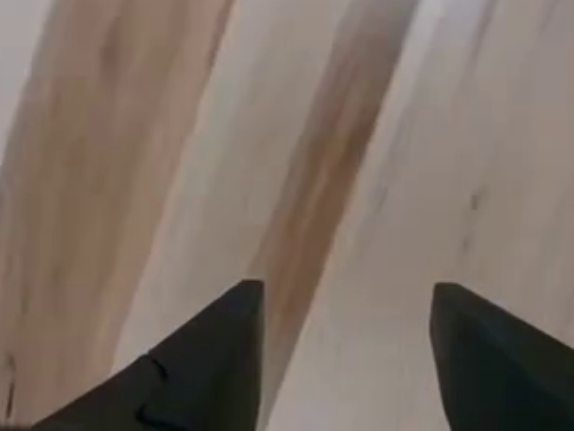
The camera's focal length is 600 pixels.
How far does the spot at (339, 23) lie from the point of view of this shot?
Maybe 0.144 m.
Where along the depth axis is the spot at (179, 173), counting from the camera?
0.149 m from the camera.
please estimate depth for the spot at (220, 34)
The camera is 0.145 m from the spot at (220, 34).
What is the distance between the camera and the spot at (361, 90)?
The depth is 0.145 m.
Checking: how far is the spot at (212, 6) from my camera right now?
It's about 0.145 m away.
